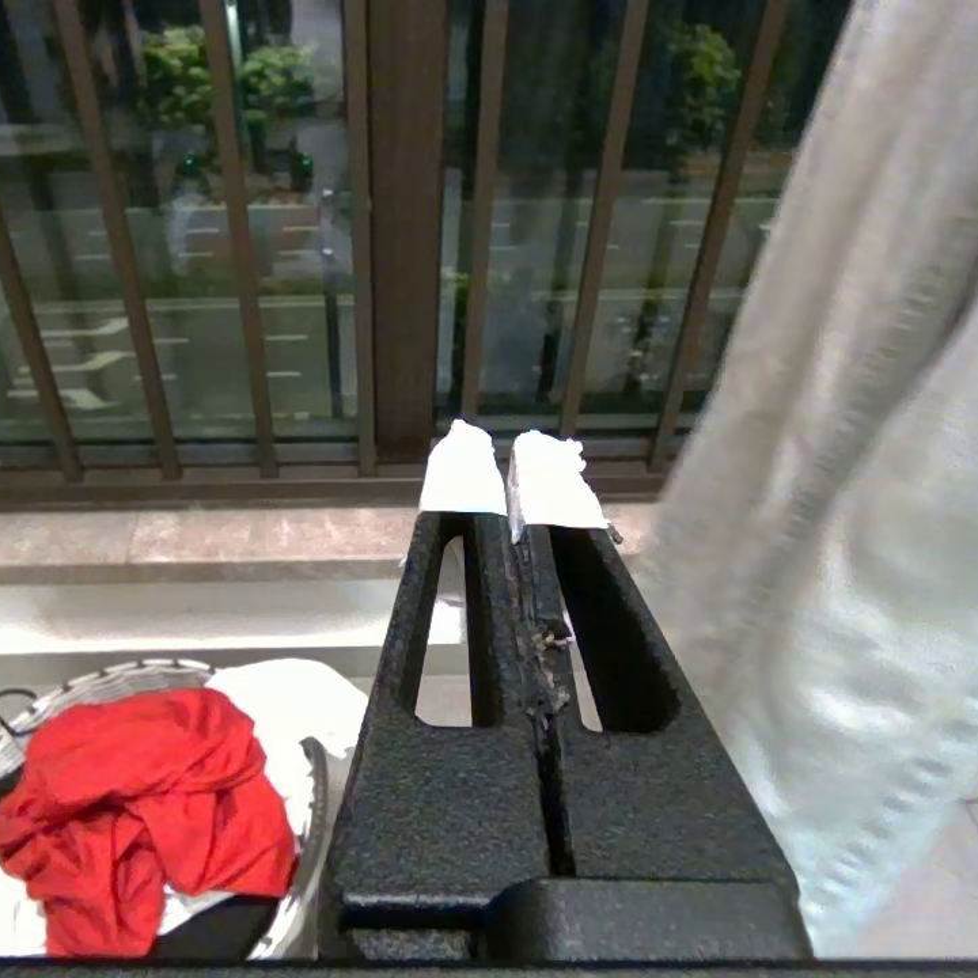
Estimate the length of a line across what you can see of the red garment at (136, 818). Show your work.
Physical size ≈ 22.1 cm
Edge pixels: (8, 873), (263, 764)
Size in pixels = √((263 - 8)² + (873 - 764)²) = 277 px
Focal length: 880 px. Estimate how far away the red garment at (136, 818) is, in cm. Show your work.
Distance = focal length · physical size / size in pixels = 880 · 22.1 / 277 = 70.2 cm
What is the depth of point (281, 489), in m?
1.133
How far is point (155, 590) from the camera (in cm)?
117.1
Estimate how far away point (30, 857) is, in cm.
70.5
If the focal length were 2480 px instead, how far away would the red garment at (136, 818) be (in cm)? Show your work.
Distance = focal length · physical size / size in pixels = 2480 · 22.1 / 277 = 197.9 cm
